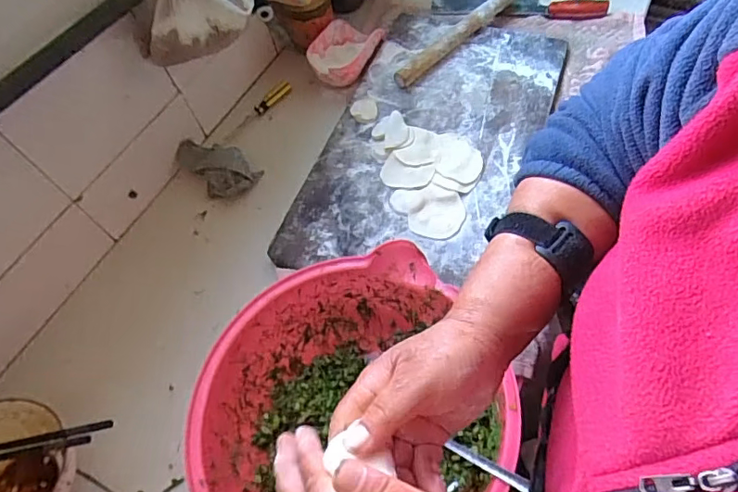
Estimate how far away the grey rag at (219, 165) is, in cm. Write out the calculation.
Edges: (184, 139), (243, 195)
True size ~ 11.3 cm
Size in pixels = sqrt((243 - 184)**2 + (195 - 139)**2) = 81 px
Focal length ~ 520 px
Depth = focal length * true size / size in pixels = 520 * 11.3 / 81 = 72.5 cm
